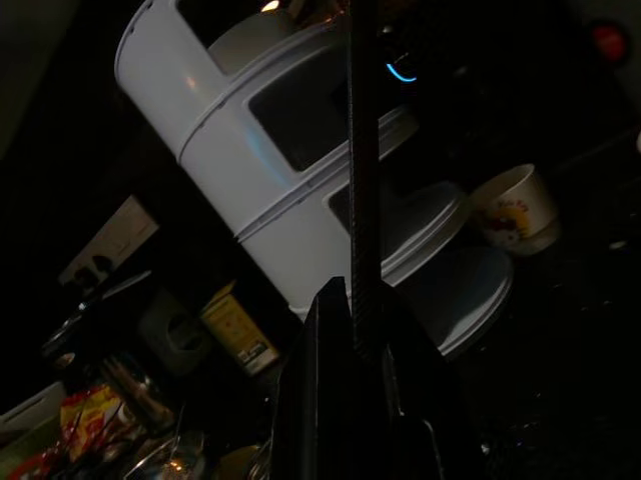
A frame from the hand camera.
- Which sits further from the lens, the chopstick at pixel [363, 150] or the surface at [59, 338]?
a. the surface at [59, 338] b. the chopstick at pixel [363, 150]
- a
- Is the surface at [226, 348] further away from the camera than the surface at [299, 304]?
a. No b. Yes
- b
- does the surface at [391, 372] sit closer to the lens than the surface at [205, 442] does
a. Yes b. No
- a
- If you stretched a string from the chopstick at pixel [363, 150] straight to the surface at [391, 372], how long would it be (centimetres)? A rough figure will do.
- 4 cm
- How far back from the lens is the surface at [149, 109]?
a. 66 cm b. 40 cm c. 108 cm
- b
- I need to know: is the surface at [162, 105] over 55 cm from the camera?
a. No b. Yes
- a
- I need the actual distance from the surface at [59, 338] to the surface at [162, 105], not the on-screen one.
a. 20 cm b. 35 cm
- b
